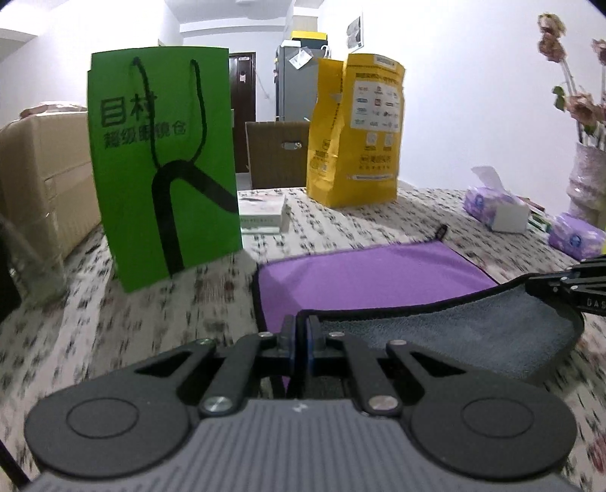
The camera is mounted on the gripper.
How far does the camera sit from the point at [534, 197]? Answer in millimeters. Approx. 687 millimeters
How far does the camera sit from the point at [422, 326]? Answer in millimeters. Approx. 212 millimeters
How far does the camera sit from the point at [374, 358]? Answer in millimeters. Approx. 81 millimeters
